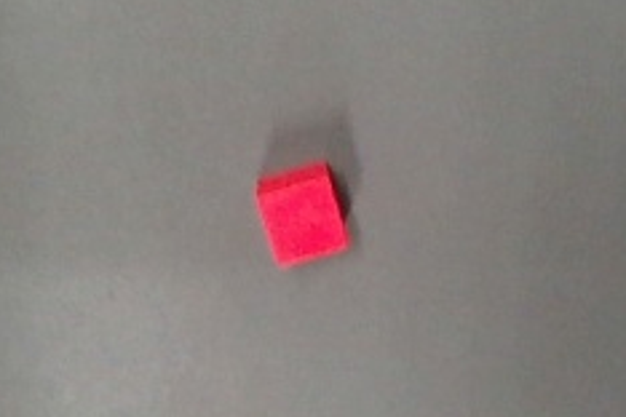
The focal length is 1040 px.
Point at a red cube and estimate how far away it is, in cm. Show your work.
Pixel: (295, 199)
Endpoints: (289, 173), (315, 257)
Span in the image = sqrt((315 - 289)**2 + (257 - 173)**2) = 88 px
Physical span ~ 4.3 cm
Depth = focal length * physical span / span in the image = 1040 * 4.3 / 88 = 50.8 cm
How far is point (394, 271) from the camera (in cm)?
54.0
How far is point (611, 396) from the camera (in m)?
0.581
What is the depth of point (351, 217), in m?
0.526
